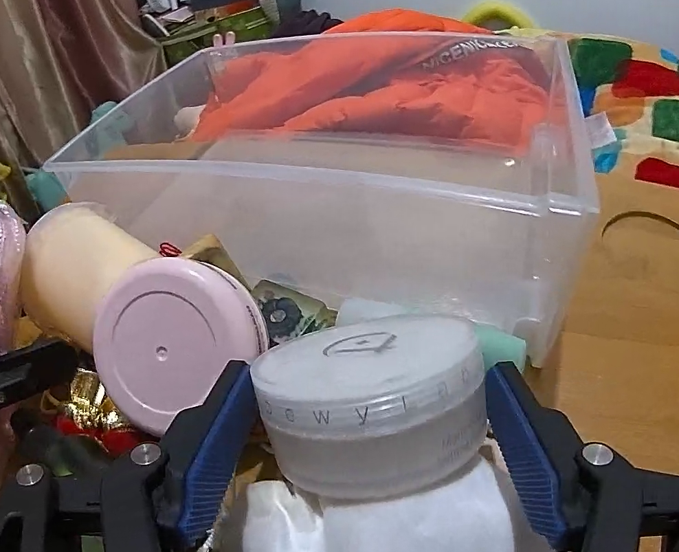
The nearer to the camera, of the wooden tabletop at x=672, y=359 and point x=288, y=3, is the wooden tabletop at x=672, y=359.
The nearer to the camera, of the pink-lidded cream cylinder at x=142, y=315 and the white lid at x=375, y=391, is the white lid.
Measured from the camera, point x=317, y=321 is 16.7 cm away.
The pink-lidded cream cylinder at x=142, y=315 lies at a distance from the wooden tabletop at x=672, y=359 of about 20.5 cm.
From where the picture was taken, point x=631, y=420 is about 12.5 cm away.
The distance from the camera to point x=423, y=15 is 38.1 cm.
